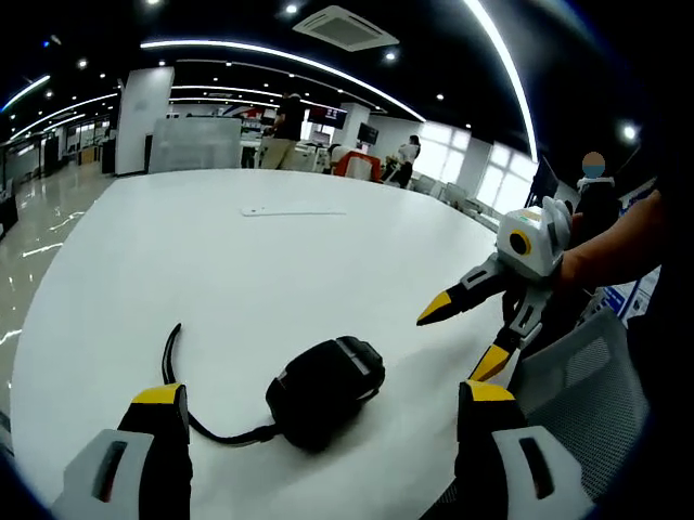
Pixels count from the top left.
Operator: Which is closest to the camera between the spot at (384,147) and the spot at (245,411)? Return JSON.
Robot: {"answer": "spot at (245,411)"}
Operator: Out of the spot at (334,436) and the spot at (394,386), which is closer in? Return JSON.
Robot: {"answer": "spot at (334,436)"}
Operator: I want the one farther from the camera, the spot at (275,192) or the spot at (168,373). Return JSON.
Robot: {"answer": "spot at (275,192)"}
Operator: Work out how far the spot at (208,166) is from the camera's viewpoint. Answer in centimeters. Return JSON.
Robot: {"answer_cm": 89.1}
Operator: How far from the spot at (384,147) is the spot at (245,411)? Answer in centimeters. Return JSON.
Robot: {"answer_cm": 756.0}
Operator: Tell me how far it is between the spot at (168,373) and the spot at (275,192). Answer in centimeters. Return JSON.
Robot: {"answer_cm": 64.3}
